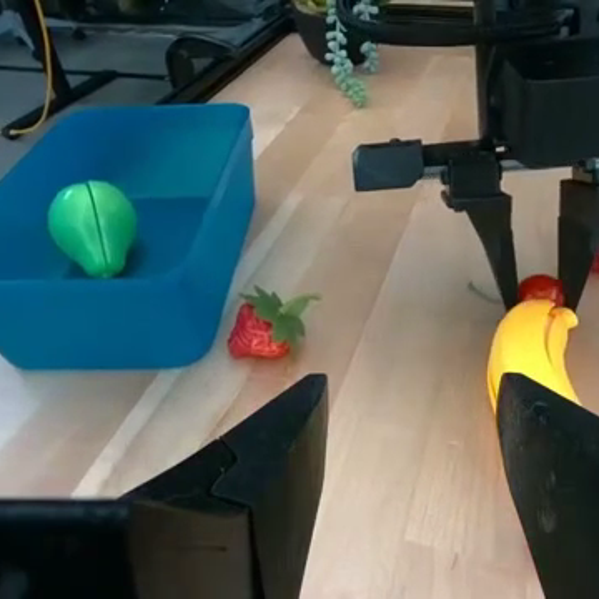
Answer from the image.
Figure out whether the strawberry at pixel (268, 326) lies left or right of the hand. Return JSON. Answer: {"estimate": "left"}
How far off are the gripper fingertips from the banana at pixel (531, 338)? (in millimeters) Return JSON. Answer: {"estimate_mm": 145}
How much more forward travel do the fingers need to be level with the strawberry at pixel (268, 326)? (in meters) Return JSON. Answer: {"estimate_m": 0.146}
